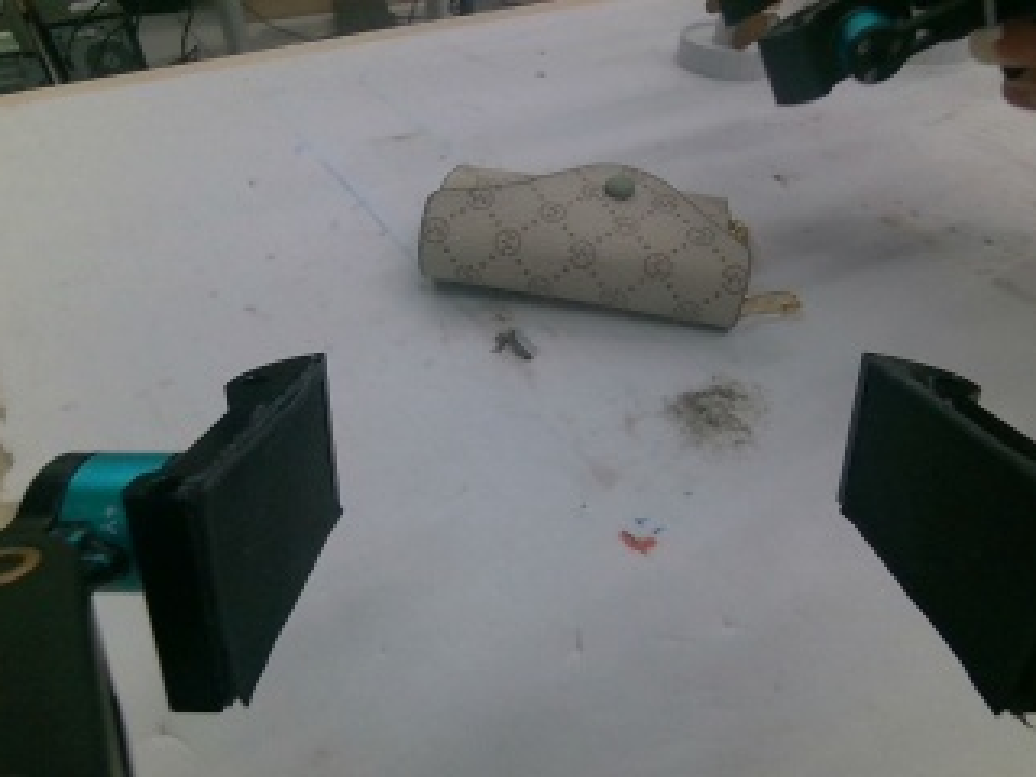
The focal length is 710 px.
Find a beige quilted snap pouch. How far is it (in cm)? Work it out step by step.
Position in the image: (587, 234)
Edges: (428, 206), (754, 260)
Apparent span = sqrt((754 - 428)^2 + (260 - 206)^2) = 330 px
True span: about 10.7 cm
Distance = focal length * true span / apparent span = 710 * 10.7 / 330 = 23.0 cm
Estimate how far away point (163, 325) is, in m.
0.232
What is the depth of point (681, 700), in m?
0.150
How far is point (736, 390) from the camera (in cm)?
21.9
